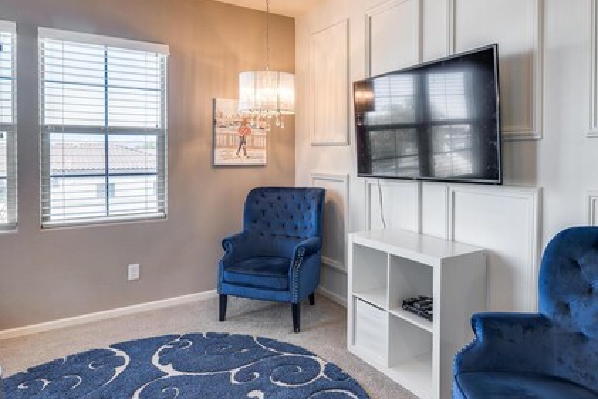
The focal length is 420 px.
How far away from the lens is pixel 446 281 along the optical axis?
2.21 m

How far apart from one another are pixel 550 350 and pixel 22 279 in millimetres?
3382

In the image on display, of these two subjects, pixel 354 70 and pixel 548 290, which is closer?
pixel 548 290

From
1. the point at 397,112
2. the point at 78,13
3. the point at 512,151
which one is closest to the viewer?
the point at 512,151

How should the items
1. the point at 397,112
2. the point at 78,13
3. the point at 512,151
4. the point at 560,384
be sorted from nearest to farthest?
1. the point at 560,384
2. the point at 512,151
3. the point at 397,112
4. the point at 78,13

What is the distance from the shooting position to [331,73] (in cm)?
364

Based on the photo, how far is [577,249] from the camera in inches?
68.2

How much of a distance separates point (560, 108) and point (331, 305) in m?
2.44

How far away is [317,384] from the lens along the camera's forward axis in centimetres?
248

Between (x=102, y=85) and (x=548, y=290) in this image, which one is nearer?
(x=548, y=290)

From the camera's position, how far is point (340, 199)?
365 centimetres

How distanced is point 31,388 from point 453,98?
9.25 ft

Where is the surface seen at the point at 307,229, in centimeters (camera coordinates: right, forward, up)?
(9, 361, -24)

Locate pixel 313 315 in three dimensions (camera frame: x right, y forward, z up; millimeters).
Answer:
(131, 3489, -916)

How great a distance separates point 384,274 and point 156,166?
2103 millimetres

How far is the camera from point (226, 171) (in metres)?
3.97

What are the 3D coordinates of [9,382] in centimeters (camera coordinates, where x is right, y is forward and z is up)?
(-160, 264, -100)

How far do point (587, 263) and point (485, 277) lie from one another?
0.71 metres

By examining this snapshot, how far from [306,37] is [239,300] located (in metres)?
2.52

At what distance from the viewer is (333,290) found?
151 inches

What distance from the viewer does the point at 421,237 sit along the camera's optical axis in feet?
8.91

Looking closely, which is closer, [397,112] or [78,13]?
[397,112]

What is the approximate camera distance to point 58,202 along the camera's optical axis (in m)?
3.37
